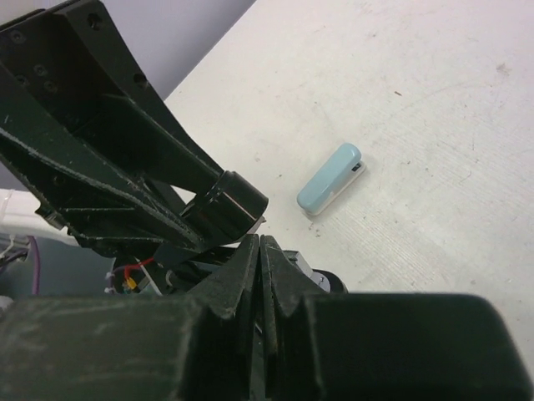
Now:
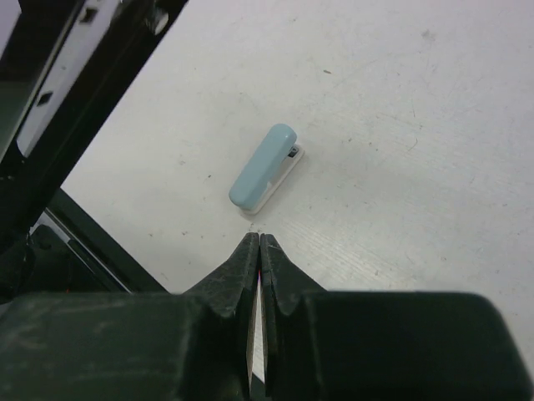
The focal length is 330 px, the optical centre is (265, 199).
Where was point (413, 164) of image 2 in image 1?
[463, 194]
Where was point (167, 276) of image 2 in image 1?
hidden
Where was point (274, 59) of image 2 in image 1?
[349, 73]
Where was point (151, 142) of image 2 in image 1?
[232, 136]
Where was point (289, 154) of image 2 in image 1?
[352, 169]
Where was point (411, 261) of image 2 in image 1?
[445, 278]
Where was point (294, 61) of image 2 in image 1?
[369, 78]
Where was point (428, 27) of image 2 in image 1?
[505, 60]
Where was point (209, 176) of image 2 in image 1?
[280, 175]
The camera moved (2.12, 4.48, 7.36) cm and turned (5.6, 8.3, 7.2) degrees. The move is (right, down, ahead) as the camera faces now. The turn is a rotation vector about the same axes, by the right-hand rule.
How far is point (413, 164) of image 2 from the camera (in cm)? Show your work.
Same point in image 1: (463, 194)
Lens distortion: small
Without the rotation = (463, 194) rotated by (-5.6, -8.3, -7.2) degrees = (403, 205)
Disparity in y = 205 - 164 = 41 px
Pixels from centre = 205 - 199 = 6 px
Depth = (focal length * move down - pixels from centre * move ahead) / disparity = (330 * 4.48 - 6 * 7.36) / 41 = (1478.4 - 44.16) / 41 = 1434.24 / 41 = 35.0 cm
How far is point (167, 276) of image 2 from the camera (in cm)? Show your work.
Same point in image 1: hidden, so can't triangulate
Estimated depth: about 39.3 cm
